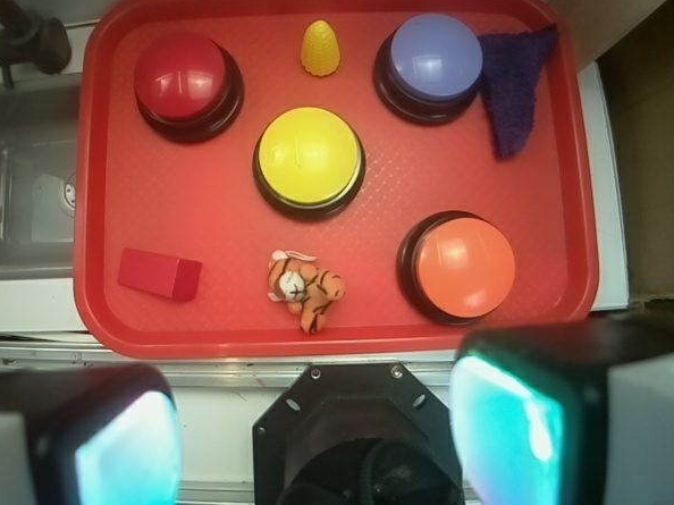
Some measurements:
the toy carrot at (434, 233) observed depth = not in the image
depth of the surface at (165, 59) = 27.3 cm
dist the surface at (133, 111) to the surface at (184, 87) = 6.4 cm
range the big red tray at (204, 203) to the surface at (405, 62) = 19.4 cm
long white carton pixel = not in frame
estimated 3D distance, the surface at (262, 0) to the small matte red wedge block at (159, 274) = 24.7 cm
